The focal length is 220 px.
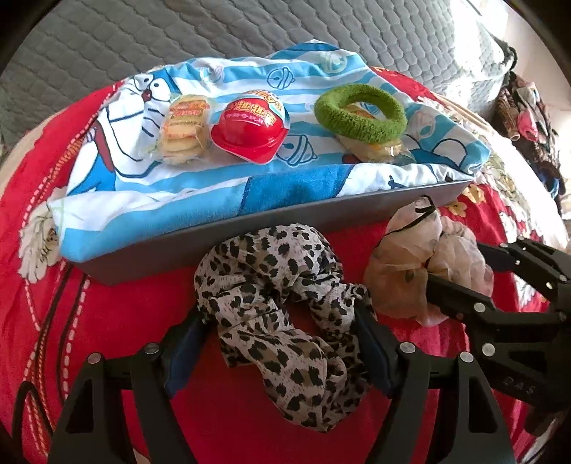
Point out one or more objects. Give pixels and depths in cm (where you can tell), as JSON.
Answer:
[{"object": "leopard-print scrunchie", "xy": [282, 303]}, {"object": "green scrunchie", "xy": [361, 112]}, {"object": "red toy egg", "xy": [250, 124], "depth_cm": 12.5}, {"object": "blue cartoon towel", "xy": [221, 185], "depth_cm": 9.0}, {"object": "grey tray", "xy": [322, 217], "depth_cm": 11.8}, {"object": "biscuit pack", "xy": [184, 130], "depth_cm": 13.3}]

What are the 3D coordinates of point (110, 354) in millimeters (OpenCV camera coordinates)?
(-100, 64, 87)

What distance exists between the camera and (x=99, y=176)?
109 mm

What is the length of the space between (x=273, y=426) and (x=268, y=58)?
37.0 cm

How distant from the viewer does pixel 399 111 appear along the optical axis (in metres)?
0.142

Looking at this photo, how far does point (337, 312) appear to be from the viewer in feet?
0.306

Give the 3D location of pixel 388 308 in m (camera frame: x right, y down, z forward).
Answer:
(0.059, 0.036, 0.109)

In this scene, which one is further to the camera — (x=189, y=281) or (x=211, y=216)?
(x=189, y=281)

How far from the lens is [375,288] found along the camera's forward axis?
113mm

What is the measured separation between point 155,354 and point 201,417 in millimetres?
50

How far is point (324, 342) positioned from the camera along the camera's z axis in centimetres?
9.0

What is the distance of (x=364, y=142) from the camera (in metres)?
0.147

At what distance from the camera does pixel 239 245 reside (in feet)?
0.327

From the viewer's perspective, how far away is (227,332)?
89mm

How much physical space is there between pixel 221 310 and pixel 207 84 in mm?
257

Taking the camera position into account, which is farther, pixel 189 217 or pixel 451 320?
pixel 451 320

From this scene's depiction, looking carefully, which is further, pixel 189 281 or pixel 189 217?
pixel 189 281

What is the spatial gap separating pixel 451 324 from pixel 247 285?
0.141 m
